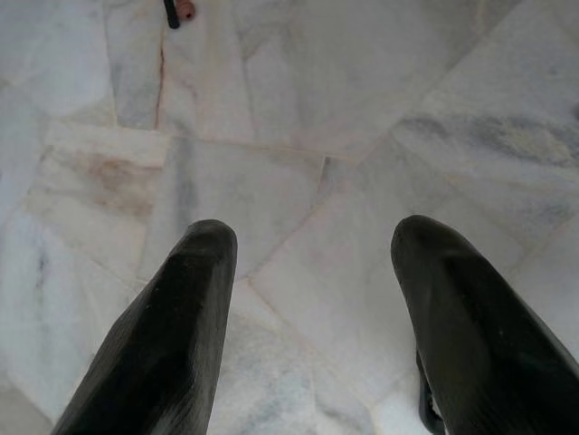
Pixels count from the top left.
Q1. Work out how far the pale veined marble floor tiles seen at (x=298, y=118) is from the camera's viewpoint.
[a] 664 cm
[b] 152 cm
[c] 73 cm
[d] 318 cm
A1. [c] 73 cm

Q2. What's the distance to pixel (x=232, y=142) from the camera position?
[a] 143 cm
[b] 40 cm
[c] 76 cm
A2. [c] 76 cm

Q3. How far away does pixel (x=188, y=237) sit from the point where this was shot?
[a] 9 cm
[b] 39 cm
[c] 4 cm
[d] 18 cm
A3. [a] 9 cm

